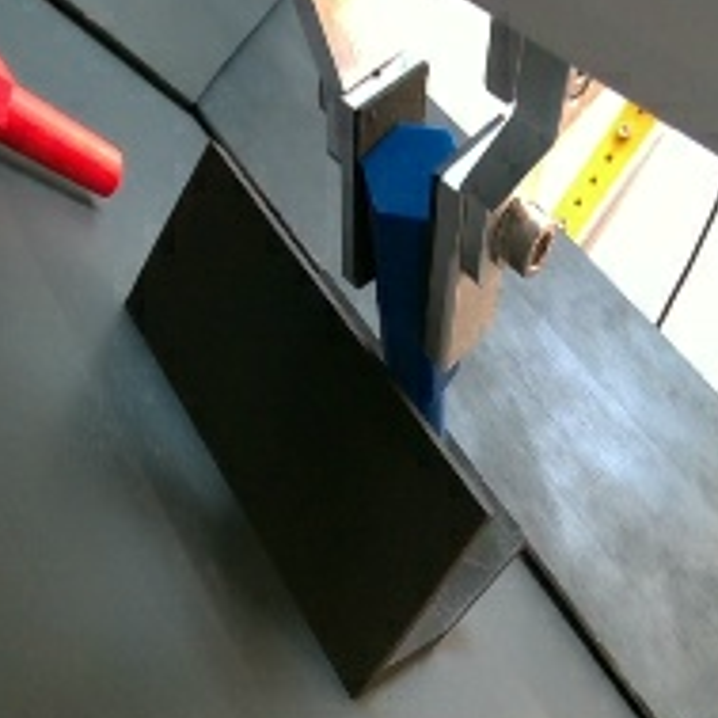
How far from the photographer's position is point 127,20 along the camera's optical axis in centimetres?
44.9

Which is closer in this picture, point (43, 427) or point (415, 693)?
point (43, 427)

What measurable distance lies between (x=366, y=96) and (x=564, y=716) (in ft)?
0.664

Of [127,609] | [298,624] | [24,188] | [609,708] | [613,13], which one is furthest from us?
[609,708]

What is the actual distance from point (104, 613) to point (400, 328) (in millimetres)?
78

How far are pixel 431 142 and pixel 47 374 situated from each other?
98 mm

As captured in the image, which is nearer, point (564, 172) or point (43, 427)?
point (43, 427)

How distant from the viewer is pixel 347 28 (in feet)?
0.405

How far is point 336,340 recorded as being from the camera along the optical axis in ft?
0.513

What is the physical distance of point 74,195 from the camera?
0.727 feet

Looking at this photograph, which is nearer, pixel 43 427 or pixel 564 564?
pixel 43 427

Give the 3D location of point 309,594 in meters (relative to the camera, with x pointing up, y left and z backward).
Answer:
(-0.046, 0.013, -0.151)

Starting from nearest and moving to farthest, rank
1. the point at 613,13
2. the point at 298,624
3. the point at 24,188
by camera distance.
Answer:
1. the point at 613,13
2. the point at 298,624
3. the point at 24,188

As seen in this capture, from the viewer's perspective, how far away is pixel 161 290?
0.188 meters

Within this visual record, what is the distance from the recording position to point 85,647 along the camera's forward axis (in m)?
0.098

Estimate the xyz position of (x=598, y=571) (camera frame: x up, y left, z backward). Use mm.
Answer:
(-96, -144, -348)

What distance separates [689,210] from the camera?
1.740ft

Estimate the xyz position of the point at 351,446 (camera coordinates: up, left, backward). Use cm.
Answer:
(-1.7, 0.2, -15.1)

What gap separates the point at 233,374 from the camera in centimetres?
17.1

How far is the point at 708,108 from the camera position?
0.062 m

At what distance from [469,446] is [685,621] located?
0.491ft

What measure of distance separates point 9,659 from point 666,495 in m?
0.388

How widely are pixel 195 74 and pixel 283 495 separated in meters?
0.427
